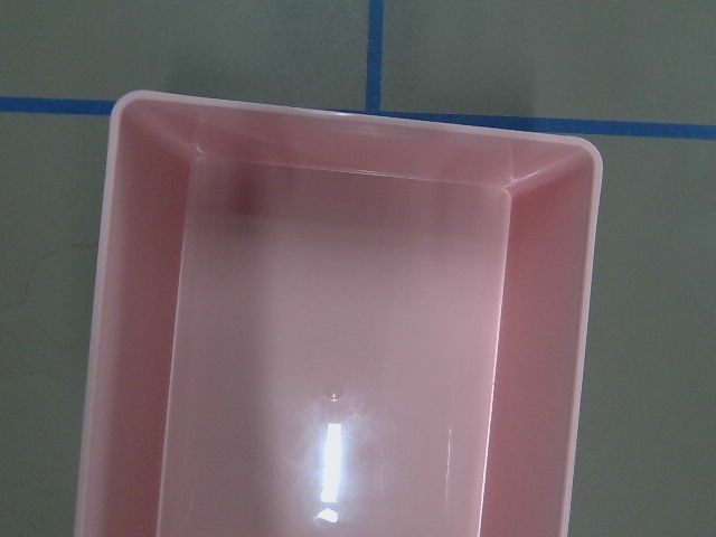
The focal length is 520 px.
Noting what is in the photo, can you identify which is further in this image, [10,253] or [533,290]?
[10,253]

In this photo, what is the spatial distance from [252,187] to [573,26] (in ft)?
0.832

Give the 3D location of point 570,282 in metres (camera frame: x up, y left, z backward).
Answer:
(-0.008, -0.113, -0.278)

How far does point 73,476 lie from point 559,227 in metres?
0.357

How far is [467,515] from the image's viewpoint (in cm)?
36.4

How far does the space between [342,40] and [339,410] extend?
25.6 centimetres

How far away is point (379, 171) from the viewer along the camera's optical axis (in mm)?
353

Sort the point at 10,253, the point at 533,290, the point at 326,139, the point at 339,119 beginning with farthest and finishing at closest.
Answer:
the point at 10,253, the point at 533,290, the point at 326,139, the point at 339,119

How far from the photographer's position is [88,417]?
25.4cm

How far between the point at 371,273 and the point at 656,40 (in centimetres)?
26.4

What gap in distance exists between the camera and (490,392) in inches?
14.35

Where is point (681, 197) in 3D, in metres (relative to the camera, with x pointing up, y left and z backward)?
(0.050, -0.232, -0.371)

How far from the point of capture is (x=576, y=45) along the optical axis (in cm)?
36.7

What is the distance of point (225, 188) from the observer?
0.352m

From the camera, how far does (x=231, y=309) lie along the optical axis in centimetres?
35.4

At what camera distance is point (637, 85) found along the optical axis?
1.211ft

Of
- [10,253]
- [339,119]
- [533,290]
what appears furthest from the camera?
[10,253]

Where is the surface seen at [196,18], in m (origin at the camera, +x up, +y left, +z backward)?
(0.170, 0.112, -0.354)

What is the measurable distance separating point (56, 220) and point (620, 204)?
15.49 inches

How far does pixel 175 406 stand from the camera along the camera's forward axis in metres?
0.353

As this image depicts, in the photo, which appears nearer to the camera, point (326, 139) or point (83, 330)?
point (326, 139)

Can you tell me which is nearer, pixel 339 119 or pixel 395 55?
pixel 339 119

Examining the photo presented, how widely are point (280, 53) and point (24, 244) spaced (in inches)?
8.58
